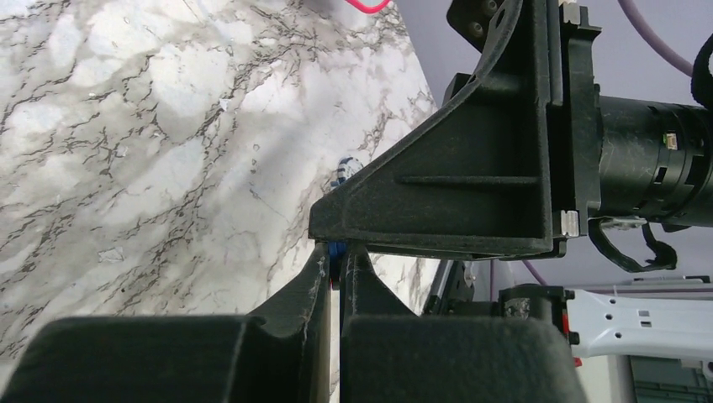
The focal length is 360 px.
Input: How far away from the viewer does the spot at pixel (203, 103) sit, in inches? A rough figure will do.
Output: About 9 inches.
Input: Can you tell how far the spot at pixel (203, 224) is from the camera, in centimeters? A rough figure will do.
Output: It's roughly 23 centimeters from the lens.
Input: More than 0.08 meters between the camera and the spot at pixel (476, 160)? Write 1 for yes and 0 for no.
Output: 1
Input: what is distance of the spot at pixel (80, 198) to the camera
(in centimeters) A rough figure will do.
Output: I'd estimate 18 centimeters.
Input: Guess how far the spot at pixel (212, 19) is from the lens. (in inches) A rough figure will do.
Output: It's about 10 inches away.
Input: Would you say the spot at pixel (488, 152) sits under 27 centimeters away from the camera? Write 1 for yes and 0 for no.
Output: 1
